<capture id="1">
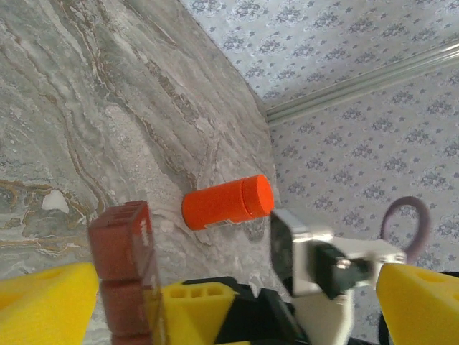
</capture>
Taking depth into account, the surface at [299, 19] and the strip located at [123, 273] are 62.3 centimeters apart.
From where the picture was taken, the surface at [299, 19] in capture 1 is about 58.9 centimeters away.
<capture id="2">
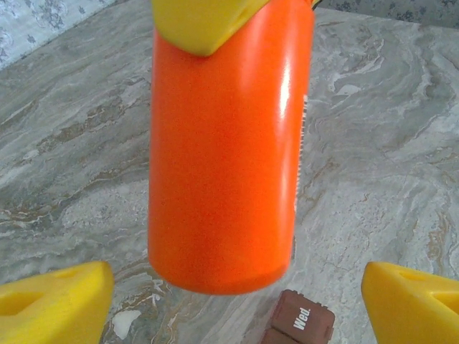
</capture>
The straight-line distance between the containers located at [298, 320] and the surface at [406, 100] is 31.1 centimeters.
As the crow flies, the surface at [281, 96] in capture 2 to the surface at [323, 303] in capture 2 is 19.5 centimeters.
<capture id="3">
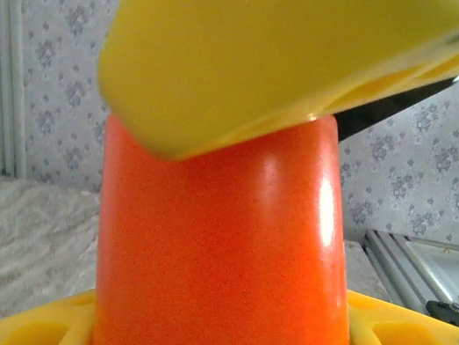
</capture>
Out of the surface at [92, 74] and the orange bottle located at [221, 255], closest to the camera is the orange bottle located at [221, 255].
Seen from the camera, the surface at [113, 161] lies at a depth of 6.3 centimeters.
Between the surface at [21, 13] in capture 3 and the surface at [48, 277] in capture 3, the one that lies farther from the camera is the surface at [21, 13] in capture 3.
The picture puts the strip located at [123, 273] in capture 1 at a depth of 12.3 centimeters.
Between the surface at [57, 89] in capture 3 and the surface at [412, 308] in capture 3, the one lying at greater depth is the surface at [57, 89] in capture 3.
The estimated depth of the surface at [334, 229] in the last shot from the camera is 6.3 centimeters.
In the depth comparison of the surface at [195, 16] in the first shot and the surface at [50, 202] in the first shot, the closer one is the surface at [50, 202] in the first shot.
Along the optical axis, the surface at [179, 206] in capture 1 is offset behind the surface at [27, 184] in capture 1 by 15.6 centimeters.
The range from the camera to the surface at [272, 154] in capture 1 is 79.4 centimeters.
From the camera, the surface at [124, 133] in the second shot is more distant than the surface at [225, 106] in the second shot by 27.1 centimeters.
